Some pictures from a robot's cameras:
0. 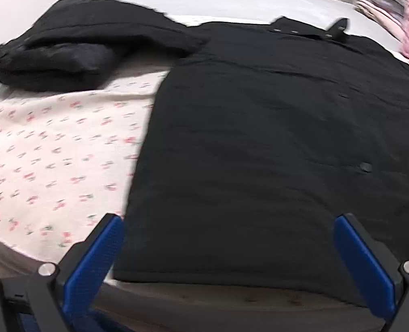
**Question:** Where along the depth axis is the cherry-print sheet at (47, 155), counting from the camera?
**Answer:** Looks like 28.8 cm.

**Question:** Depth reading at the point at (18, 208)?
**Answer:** Maybe 23.1 cm.

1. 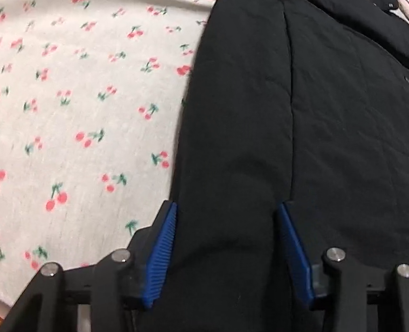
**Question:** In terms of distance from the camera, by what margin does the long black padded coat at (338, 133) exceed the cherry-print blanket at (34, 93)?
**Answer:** 3.3 cm, approximately.

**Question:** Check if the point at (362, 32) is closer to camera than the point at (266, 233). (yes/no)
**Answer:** No

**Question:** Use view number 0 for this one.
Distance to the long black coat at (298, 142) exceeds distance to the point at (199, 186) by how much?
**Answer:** Around 5.7 cm, I think.

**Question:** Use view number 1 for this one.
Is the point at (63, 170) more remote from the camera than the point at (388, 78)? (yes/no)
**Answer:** No

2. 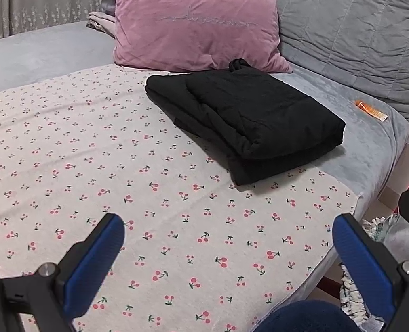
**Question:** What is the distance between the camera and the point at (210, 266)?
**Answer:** 28.5 cm.

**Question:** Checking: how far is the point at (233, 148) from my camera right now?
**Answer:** 41.4 cm from the camera.

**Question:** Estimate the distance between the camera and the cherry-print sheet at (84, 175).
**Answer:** Estimated at 37.7 cm.

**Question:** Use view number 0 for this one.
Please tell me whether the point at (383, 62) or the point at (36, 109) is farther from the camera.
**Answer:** That's the point at (383, 62).

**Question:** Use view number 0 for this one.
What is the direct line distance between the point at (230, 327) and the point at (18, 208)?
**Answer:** ~26.1 cm

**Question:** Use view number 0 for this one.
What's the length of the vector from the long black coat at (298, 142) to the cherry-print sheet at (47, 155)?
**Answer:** Close to 32.1 cm.

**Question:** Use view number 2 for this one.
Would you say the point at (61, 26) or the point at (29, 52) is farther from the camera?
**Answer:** The point at (61, 26), by depth.

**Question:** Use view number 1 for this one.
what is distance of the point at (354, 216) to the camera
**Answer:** 14.1 cm from the camera.

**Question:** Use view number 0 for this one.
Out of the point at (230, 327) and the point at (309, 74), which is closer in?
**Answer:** The point at (230, 327), it seems.

